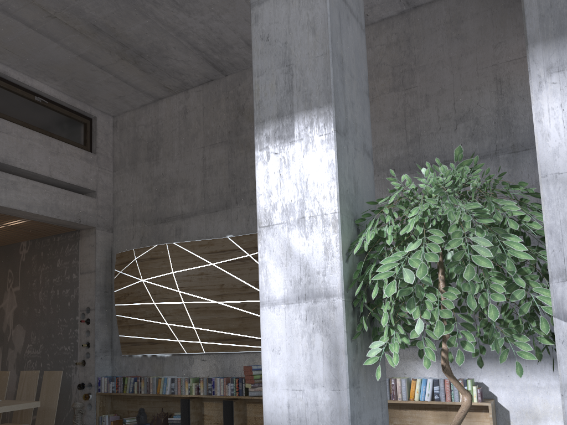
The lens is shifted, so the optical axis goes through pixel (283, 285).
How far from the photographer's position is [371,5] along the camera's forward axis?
5422 mm

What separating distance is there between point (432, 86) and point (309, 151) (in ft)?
12.8

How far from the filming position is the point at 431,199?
1.86 metres

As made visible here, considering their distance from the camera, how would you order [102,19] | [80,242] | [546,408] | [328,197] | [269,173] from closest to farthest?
[328,197] < [269,173] < [546,408] < [102,19] < [80,242]

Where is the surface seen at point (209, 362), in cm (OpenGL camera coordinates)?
(-99, -103, -648)

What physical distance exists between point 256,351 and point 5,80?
483 cm

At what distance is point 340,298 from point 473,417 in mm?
3534

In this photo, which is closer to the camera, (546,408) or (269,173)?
(269,173)

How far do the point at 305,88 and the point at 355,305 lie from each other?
3.22 feet

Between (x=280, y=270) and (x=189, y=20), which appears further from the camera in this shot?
(x=189, y=20)

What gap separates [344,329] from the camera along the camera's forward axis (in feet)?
6.45

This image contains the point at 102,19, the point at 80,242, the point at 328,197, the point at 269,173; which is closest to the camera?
the point at 328,197

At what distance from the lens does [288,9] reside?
7.30 feet

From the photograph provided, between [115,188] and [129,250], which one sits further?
[115,188]

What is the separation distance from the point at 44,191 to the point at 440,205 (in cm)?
614

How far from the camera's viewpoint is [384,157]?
552 centimetres

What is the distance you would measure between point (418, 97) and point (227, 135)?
8.49 feet

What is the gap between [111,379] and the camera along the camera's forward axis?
23.1 ft

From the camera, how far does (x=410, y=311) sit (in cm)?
172

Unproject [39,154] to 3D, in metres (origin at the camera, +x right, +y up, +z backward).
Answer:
(-3.31, 1.78, -6.59)

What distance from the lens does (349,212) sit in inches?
83.7

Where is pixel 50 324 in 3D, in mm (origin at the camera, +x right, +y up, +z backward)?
(-3676, -614, -7648)

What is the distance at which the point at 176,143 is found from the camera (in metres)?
7.09
